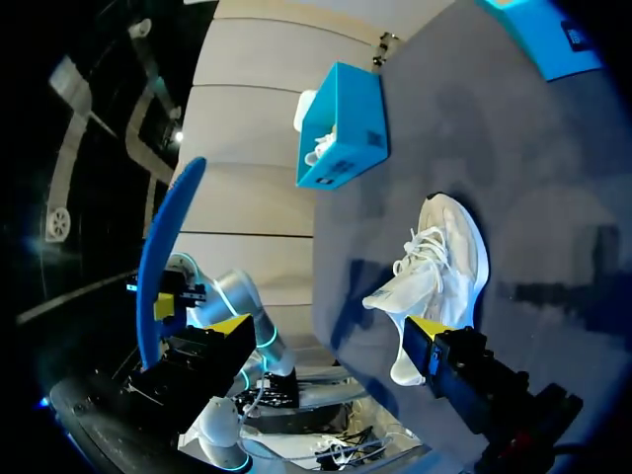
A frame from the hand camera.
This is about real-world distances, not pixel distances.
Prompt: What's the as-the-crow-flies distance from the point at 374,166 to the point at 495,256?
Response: 0.39 m

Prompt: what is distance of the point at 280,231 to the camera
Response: 1.68 m

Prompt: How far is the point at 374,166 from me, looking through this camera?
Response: 0.52 m

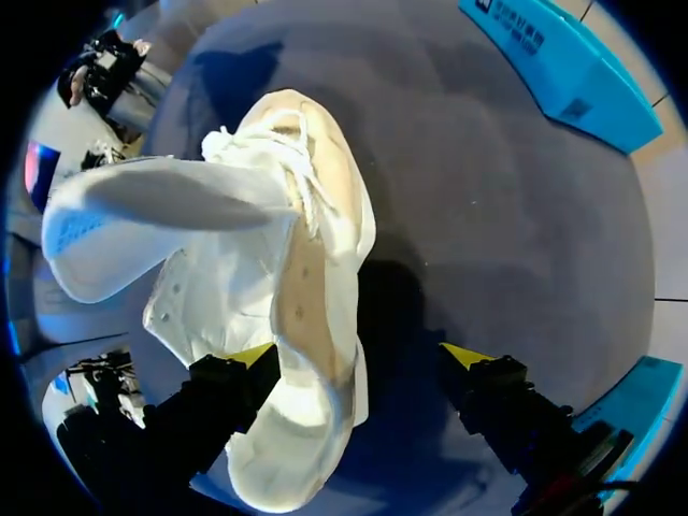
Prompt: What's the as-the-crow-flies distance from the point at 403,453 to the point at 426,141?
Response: 0.30 m

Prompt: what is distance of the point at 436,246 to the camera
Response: 0.17 m

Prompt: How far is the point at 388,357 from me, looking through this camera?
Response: 0.17 m

